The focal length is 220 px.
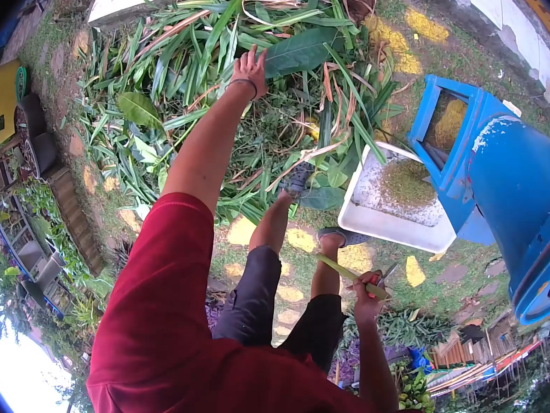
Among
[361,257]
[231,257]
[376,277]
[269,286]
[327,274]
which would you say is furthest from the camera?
[231,257]

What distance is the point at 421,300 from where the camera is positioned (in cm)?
134.4

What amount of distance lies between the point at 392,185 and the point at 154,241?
0.965 m

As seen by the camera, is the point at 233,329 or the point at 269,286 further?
the point at 269,286

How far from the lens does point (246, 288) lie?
547 millimetres

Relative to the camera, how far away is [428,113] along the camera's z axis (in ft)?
1.939

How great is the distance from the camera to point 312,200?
41.16 inches

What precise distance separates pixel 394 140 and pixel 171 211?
881 millimetres

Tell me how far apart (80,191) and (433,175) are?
2.491 metres

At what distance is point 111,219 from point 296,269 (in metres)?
1.576

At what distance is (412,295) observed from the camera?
4.382ft

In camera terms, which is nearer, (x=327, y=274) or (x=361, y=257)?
(x=327, y=274)

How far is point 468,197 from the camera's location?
0.386 metres

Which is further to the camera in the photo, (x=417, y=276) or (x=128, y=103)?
(x=417, y=276)

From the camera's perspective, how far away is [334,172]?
913mm

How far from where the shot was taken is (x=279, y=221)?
0.789 m

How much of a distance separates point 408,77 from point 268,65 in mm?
546

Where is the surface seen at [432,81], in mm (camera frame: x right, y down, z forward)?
(561, -460, 529)

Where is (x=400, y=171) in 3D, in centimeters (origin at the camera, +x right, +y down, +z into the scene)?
(54.3, -15.5, 82.1)

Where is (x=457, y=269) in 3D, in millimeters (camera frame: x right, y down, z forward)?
(1286, 439, 1077)

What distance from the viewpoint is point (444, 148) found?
0.699m

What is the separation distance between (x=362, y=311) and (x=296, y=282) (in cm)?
112.9

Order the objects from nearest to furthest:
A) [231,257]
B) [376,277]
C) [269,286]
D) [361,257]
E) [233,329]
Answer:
1. [376,277]
2. [233,329]
3. [269,286]
4. [361,257]
5. [231,257]
